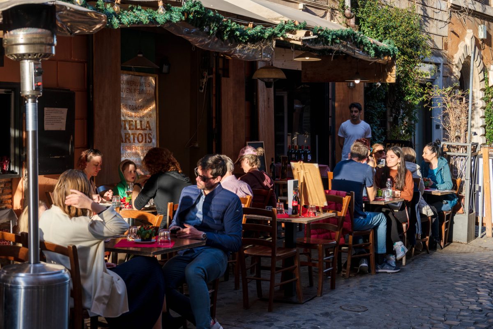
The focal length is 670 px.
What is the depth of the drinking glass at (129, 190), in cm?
746.5
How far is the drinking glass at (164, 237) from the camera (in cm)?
481.2
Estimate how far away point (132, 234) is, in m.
4.85
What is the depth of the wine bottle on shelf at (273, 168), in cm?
1100.8
